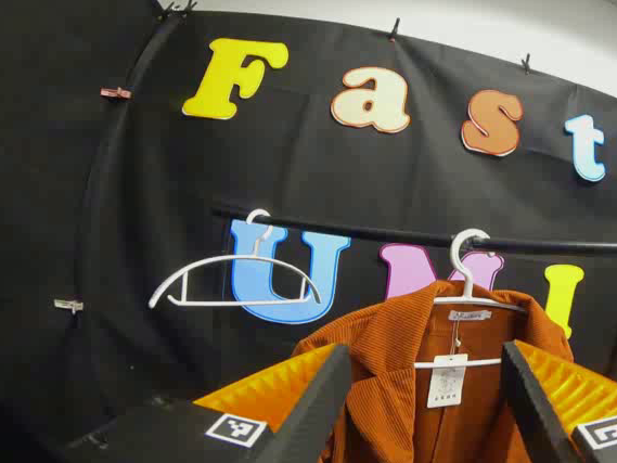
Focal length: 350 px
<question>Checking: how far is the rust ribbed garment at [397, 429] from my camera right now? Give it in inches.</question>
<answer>12.9 inches.</answer>
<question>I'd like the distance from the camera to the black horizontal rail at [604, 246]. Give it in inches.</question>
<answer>10.3 inches.</answer>
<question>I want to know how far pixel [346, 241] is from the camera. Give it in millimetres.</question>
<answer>889 millimetres.</answer>
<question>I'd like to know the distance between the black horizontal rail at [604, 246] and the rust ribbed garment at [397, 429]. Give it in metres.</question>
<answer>0.326 metres.</answer>
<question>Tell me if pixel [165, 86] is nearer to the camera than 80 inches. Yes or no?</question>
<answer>Yes.</answer>
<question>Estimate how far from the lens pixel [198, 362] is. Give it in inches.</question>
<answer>36.8 inches.</answer>
